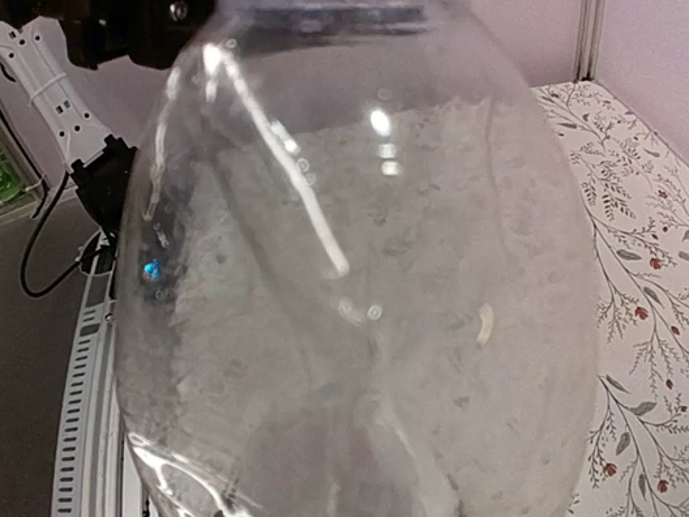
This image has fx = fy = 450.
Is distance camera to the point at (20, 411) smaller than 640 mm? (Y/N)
Y
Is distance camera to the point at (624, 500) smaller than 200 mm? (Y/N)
N
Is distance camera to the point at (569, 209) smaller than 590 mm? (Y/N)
Y
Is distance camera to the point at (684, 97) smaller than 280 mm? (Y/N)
N
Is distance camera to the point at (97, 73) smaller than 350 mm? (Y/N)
N
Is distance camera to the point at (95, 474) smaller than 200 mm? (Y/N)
N
